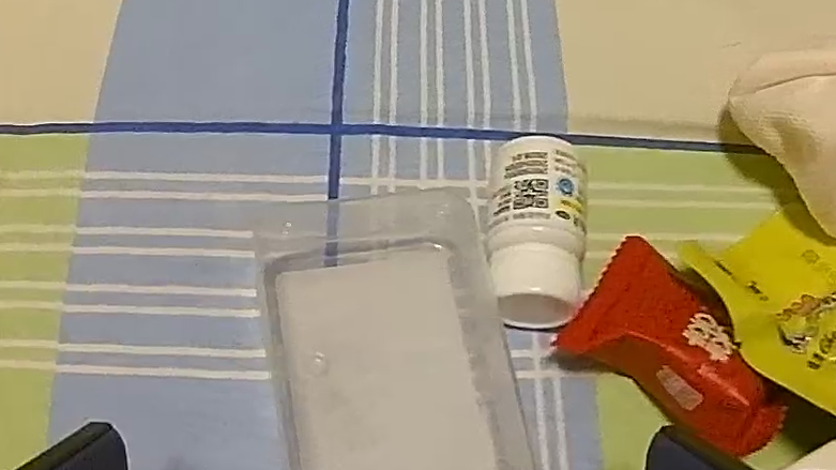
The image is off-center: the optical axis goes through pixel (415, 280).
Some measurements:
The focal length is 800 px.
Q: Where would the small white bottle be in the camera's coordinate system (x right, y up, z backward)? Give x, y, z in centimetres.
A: (3.8, 0.3, -20.4)
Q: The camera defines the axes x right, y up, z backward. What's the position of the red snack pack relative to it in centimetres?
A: (6.8, -2.8, -19.0)
